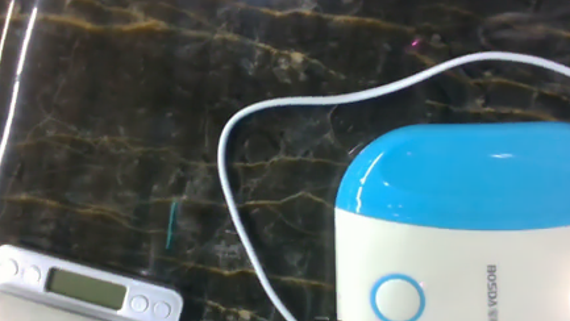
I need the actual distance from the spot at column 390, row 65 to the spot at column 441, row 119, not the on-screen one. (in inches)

1.6 in

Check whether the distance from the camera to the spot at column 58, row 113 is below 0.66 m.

yes

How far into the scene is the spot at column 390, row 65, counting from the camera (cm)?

32.3 cm

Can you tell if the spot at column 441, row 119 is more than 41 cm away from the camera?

no

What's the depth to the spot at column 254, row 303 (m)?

0.327 m

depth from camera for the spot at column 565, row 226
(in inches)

11.6 in

